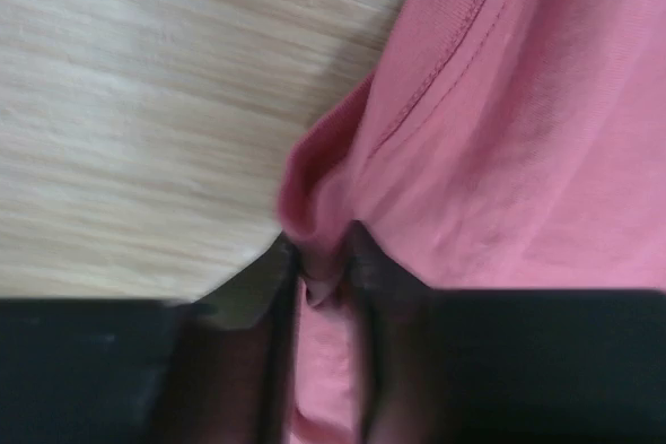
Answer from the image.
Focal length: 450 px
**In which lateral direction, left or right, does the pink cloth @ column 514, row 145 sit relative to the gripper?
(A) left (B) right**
(B)

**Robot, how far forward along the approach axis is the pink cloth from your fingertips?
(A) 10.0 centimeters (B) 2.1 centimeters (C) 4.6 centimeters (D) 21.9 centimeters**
(B)

